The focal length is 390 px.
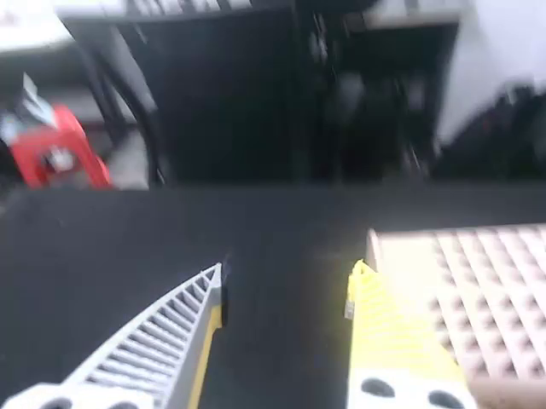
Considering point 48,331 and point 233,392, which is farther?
point 48,331

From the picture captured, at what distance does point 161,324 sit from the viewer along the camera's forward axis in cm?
9.3

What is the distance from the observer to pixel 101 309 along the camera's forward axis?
0.408m

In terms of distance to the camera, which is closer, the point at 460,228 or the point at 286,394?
the point at 286,394

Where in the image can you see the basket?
(478, 290)

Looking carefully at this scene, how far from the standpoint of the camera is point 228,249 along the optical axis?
454mm

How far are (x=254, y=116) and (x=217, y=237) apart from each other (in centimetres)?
37.1

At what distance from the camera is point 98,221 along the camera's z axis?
21.02 inches

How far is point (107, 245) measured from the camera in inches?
19.23

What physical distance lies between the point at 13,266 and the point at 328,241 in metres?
0.386

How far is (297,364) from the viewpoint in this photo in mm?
328

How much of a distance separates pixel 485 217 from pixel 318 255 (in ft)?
0.637

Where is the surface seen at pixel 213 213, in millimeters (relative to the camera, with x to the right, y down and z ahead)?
(-65, 19, 512)

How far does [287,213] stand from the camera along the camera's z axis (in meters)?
0.492

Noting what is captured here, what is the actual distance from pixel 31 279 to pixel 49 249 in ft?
0.170

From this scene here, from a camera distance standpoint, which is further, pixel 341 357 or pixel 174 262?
pixel 174 262

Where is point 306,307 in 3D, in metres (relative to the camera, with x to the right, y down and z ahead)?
(0.042, 0.104, 0.373)

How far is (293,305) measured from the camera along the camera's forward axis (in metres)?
0.377
